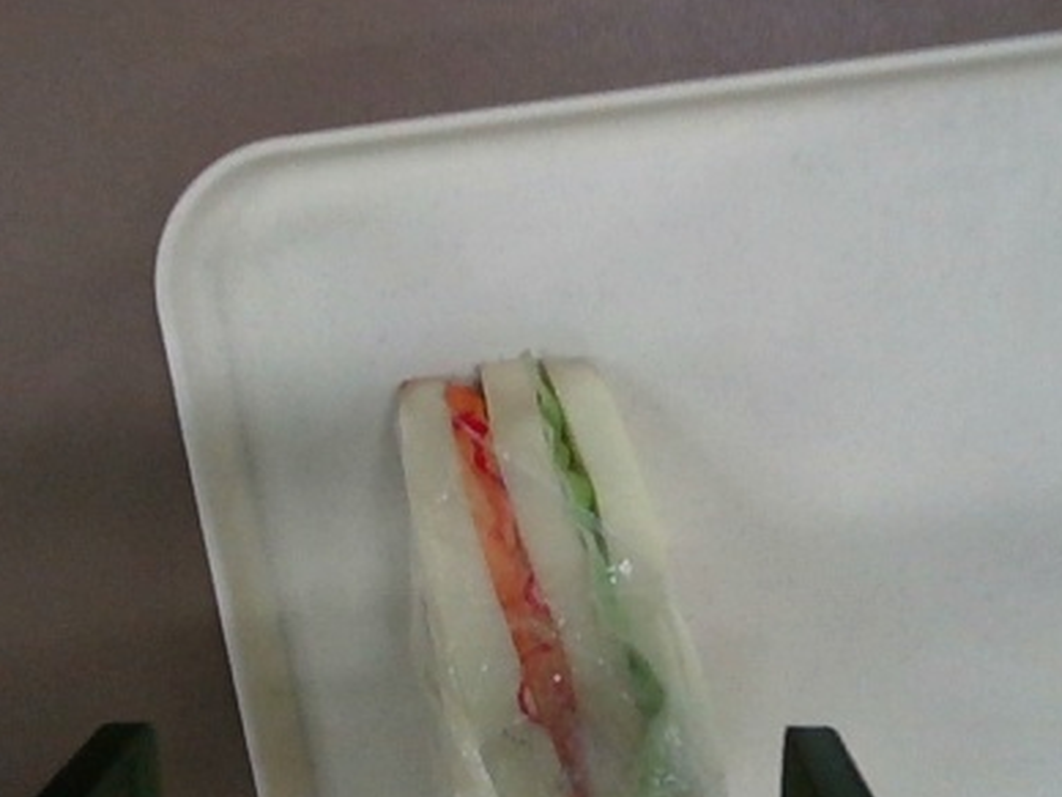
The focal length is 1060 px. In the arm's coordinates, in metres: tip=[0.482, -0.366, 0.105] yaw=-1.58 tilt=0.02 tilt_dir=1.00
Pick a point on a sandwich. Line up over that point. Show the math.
Sandwich: pixel (562, 688)
Going straight down, the gripper lands at: (495, 648)
Gap right in the image ≈ 0.013 m
Gap up in the image ≈ -0.006 m
Image right, in the arm's axes = (cos(yaw), sin(yaw)) = (cos(-1.58), sin(-1.58)) = (-0.009, -1.000)
Image up, in the arm's axes = (-sin(yaw), cos(yaw)) = (1.000, -0.009)
Move = gap right × image right + gap up × image up = 0.013 × (-0.009, -1.000) + (-0.006) × (1.000, -0.009) = (-0.006, -0.013) m
Goal = tip + move = (0.482, -0.366) + (-0.006, -0.013) = (0.476, -0.379) m
Distance to move = √((-0.006)² + (-0.013)²) = 0.014 m
Lined up before the move (within 0.02 m)? 0.014 < 0.02, so yes
